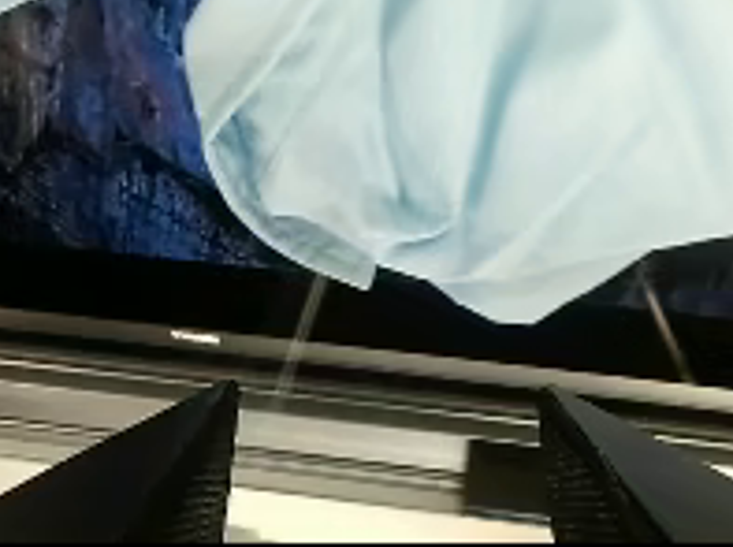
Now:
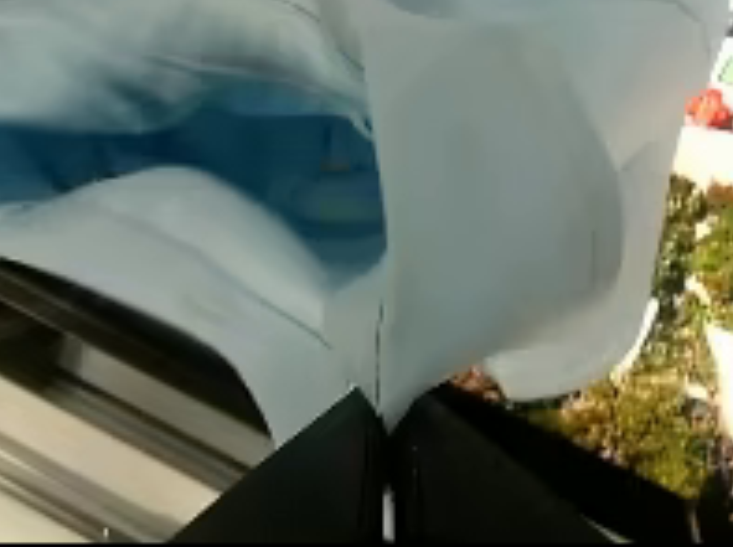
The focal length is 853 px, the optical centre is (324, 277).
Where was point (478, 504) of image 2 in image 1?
on the gripper
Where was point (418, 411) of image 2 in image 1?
on the gripper
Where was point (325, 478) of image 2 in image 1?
on the gripper
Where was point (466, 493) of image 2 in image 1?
on the gripper
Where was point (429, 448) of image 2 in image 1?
on the gripper
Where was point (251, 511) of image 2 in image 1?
on the gripper
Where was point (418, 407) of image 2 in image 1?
on the gripper
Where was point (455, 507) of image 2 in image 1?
on the gripper
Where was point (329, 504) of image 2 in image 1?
on the gripper
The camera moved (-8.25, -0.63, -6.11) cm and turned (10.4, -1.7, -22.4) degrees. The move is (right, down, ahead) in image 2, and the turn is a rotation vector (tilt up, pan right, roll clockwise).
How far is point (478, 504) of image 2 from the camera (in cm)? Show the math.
In image 1: it moves with the camera, so can't triangulate
Estimated depth ≈ 11.1 cm
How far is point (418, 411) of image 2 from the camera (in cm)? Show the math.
In image 1: it moves with the camera, so can't triangulate
Estimated depth ≈ 14.4 cm
